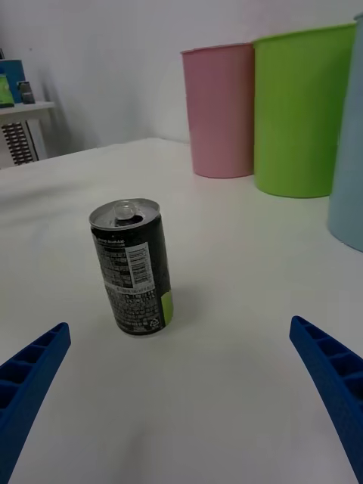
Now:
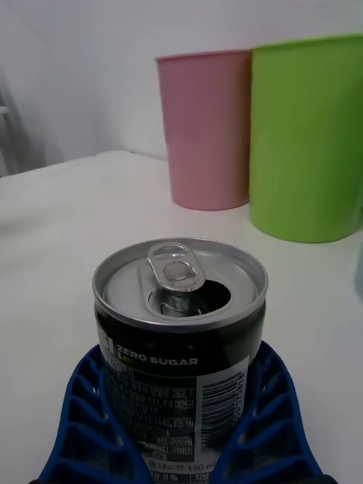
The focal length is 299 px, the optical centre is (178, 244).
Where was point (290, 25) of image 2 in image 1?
[293, 22]
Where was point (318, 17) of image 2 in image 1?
[315, 15]
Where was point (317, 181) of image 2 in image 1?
[302, 146]
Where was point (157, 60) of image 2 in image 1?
[182, 53]
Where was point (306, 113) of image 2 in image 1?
[291, 90]
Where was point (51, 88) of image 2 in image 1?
[92, 83]
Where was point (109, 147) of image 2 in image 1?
[142, 134]
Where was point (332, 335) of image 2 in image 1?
[297, 249]
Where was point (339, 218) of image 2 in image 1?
[322, 177]
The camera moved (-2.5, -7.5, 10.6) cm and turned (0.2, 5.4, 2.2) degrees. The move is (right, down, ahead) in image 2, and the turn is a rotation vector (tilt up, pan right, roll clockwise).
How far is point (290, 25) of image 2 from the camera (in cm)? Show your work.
Match in image 1: (293, 22)
Lens distortion: too large to triangulate
Depth ~ 42.4 cm
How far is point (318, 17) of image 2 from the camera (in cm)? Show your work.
Match in image 1: (315, 15)
Lens distortion: too large to triangulate
Depth ~ 39.5 cm
